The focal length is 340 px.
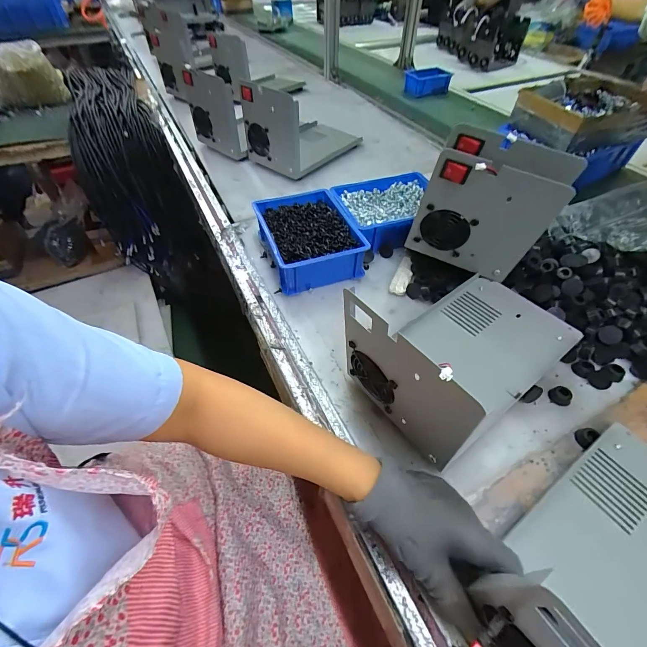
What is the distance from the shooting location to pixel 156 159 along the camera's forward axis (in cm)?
96.5

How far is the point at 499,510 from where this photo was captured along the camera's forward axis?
13.42 inches

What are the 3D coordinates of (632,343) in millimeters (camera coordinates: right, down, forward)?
(402, 26, 437)

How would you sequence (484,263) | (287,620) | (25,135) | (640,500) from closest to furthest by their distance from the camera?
1. (640,500)
2. (287,620)
3. (484,263)
4. (25,135)

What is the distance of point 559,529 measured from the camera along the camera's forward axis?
31.5 centimetres

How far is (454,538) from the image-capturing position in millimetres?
263

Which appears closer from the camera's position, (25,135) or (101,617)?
(101,617)

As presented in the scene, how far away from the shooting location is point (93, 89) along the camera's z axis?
100.7 cm

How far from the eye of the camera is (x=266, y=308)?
51.7 cm

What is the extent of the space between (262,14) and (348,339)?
191.5cm

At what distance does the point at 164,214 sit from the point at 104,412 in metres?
1.059

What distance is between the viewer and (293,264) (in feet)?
1.604

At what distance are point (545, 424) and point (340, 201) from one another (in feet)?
1.525

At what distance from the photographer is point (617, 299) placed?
0.460 meters

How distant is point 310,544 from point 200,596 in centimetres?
17.6

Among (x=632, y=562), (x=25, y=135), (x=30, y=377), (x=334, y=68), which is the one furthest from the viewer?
(x=334, y=68)

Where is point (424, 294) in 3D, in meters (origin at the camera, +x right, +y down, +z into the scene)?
(0.158, -0.046, 0.525)

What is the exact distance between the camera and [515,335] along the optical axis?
442 millimetres

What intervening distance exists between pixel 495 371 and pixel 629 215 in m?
0.393

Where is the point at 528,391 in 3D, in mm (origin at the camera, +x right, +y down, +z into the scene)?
(246, 81, 403)

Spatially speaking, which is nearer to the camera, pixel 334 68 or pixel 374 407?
pixel 374 407

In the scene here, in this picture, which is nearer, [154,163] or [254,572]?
[254,572]

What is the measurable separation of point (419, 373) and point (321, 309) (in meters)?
0.271
